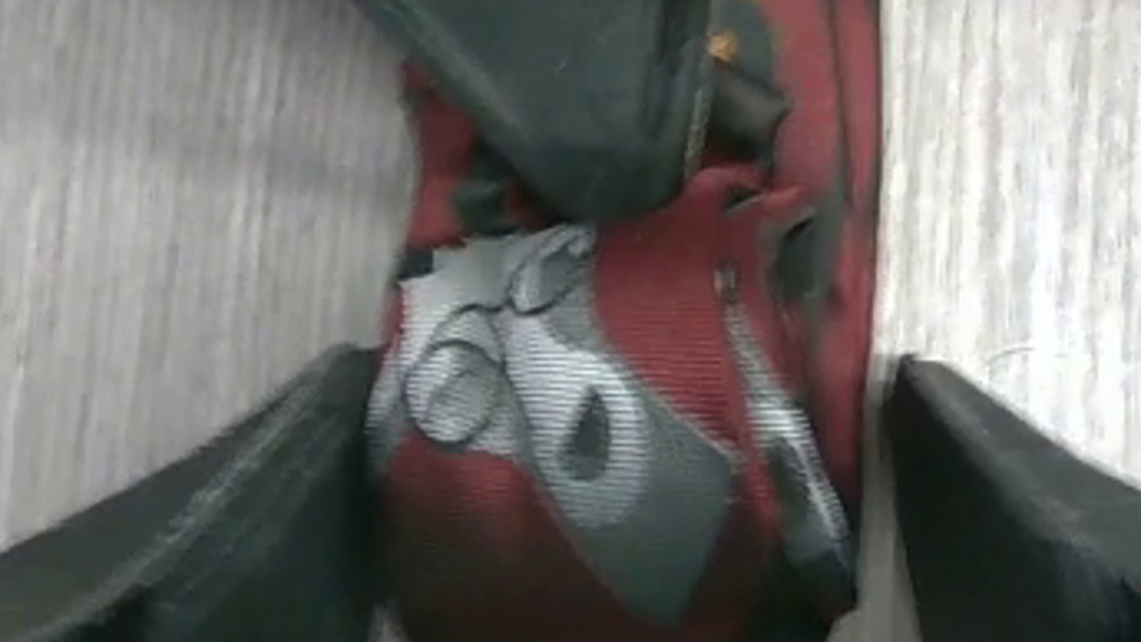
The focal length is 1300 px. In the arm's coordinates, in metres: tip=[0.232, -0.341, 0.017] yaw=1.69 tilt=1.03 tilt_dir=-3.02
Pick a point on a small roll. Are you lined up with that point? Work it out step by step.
Small roll: pixel (610, 458)
Where the gripper would land if lowered straight down: (645, 387)
Gap right in the image ≈ -0.003 m
Gap up in the image ≈ -0.007 m
Image right, in the arm's axes = (cos(yaw), sin(yaw)) = (cos(1.69), sin(1.69)) = (-0.119, 0.993)
Image up, in the arm's axes = (-sin(yaw), cos(yaw)) = (-0.993, -0.119)
Move = gap right * image right + gap up * image up = -0.003 * (-0.119, 0.993) + (-0.007) * (-0.993, -0.119) = (0.007, -0.002) m
Target = tip + move = (0.232, -0.341) + (0.007, -0.002) = (0.239, -0.343) m
Length of the move = sqrt(0.007^2 + (-0.002)^2) = 0.007 m
Lined up (within 0.02 m)? 0.007 < 0.02, so yes
